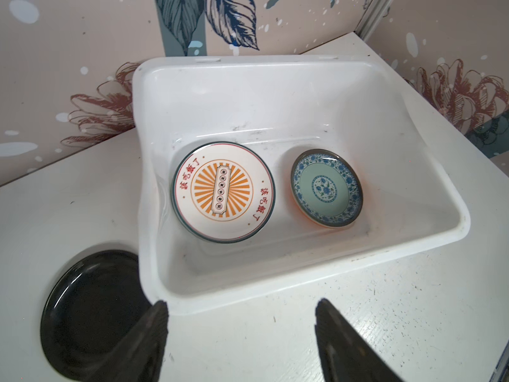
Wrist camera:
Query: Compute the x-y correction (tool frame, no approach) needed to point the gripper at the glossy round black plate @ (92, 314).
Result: 8.1 in to the left and 7.8 in down
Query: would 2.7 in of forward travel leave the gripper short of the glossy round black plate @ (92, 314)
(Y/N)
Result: Y
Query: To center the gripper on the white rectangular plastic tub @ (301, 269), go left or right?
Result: right
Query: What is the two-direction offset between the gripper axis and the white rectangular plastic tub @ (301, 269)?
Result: 2.6 in to the right and 3.6 in down
